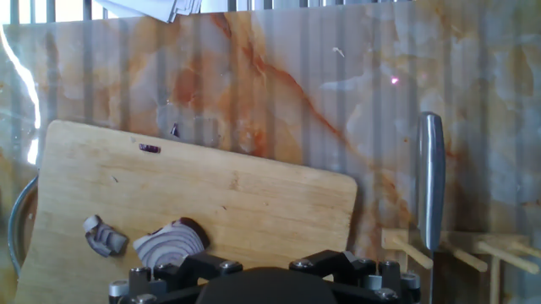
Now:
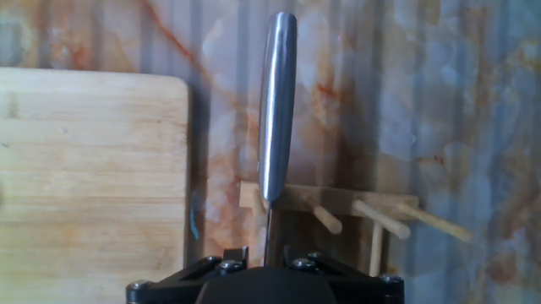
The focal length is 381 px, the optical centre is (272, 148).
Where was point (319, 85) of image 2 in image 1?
hidden
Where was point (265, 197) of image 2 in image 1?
[428, 248]
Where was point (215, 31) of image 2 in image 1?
[356, 113]
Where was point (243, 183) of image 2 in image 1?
[384, 229]
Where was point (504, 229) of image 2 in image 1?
out of view
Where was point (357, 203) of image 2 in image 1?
[481, 243]
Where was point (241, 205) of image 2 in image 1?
[384, 247]
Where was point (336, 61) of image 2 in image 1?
[452, 129]
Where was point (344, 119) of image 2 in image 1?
[460, 174]
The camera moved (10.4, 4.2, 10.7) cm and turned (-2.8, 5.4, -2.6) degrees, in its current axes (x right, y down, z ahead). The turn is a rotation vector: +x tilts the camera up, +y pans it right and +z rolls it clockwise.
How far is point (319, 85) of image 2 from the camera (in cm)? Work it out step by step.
Match in image 1: hidden, so can't triangulate
Depth: about 33.6 cm
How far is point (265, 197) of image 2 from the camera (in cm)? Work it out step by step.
Match in image 1: (428, 248)
Lens distortion: small
With the camera's turn undone = (428, 248) rotated by (2.8, -5.4, 2.6) degrees = (382, 231)
Parallax in x = 382 - 265 = 117 px
Pixels from centre = 382 - 272 = 110 px
Depth = (focal length * move right - pixels from centre * move ahead) / parallax = (381 * 10.4 - 110 * 10.7) / 117 = (3962.4 - 1177) / 117 = 2785.4 / 117 = 23.8 cm
